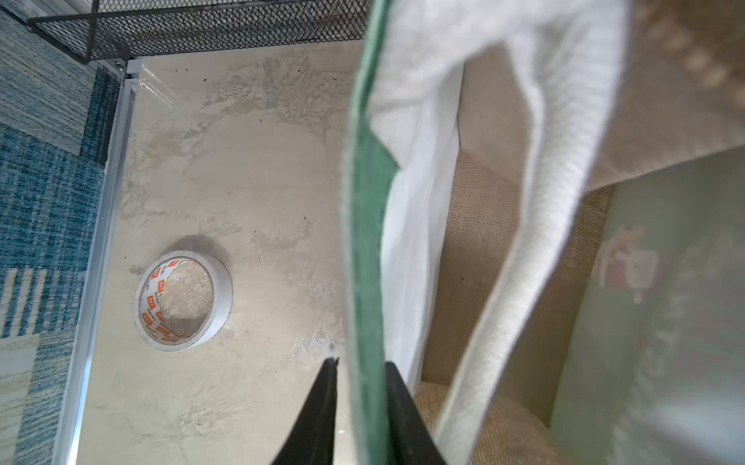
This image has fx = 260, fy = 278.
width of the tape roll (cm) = 9.6
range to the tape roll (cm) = 26.2
